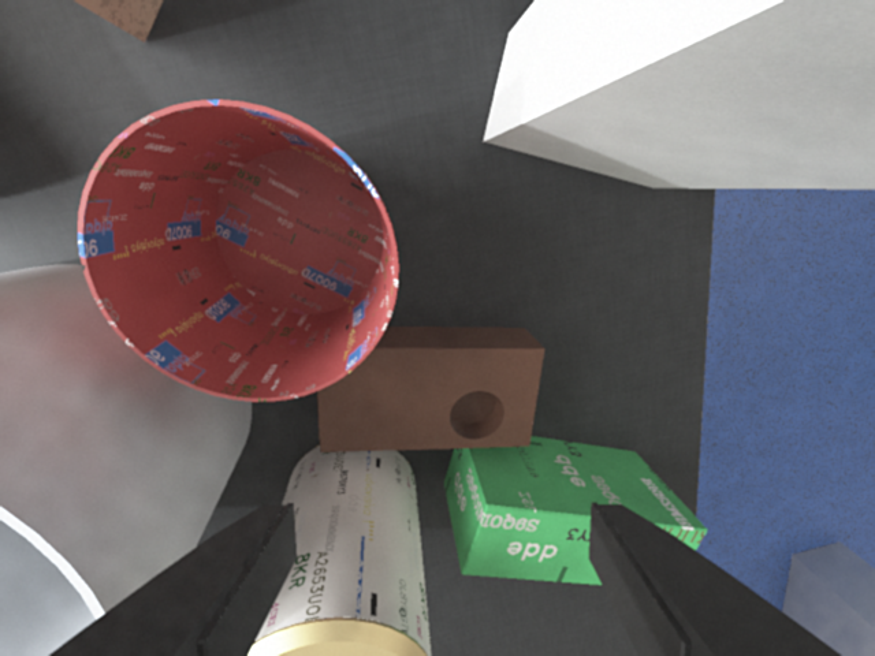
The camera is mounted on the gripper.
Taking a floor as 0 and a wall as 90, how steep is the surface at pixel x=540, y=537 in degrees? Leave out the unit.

0

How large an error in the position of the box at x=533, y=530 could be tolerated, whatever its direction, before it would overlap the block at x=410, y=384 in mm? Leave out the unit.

6

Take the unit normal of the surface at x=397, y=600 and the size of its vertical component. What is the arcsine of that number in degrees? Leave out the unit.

0

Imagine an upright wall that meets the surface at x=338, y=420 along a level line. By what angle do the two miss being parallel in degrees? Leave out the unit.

90

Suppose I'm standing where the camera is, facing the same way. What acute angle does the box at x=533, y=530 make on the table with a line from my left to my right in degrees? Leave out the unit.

14

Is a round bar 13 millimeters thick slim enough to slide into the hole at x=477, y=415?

yep

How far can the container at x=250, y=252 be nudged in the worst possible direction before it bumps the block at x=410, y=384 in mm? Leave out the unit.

6

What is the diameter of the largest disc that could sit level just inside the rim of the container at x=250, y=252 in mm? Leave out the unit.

82

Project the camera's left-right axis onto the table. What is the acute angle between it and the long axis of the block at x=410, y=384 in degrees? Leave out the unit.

3

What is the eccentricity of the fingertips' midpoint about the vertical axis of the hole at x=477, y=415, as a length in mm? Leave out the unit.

44

